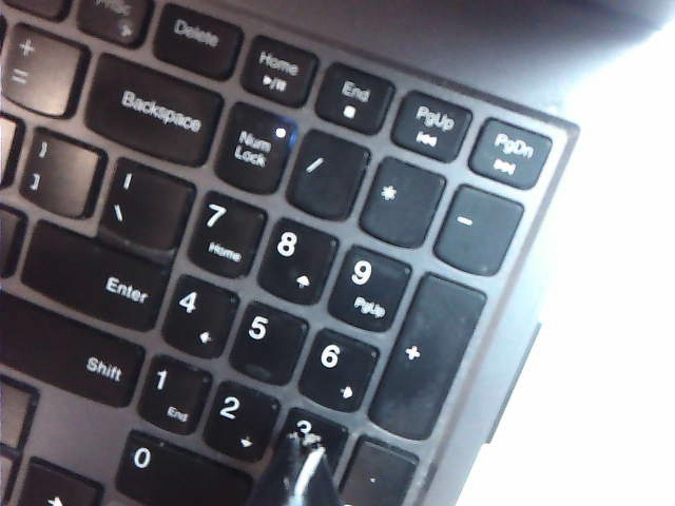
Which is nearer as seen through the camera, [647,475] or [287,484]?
[287,484]

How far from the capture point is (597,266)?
0.104 m

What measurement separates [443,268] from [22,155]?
0.092 m

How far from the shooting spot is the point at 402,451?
0.338 ft

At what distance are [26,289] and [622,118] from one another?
0.128 metres

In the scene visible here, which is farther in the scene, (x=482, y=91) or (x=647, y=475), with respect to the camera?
(x=647, y=475)

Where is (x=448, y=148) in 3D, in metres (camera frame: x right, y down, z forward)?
(0.020, -0.020, 0.094)

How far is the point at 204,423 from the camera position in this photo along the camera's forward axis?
10.6 centimetres

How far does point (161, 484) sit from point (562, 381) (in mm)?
94

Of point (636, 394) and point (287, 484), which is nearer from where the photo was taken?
point (287, 484)

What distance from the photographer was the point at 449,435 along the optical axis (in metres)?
0.102

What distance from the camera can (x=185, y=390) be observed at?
4.16 inches

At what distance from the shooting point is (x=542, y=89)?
91 millimetres

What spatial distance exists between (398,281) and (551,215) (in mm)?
32

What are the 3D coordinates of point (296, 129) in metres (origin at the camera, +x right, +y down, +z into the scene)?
(-0.009, -0.025, 0.096)

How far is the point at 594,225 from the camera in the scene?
9.6 cm

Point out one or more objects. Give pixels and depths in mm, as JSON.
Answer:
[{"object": "keypad", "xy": [307, 317], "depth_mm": 101}]

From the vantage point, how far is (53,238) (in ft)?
0.341
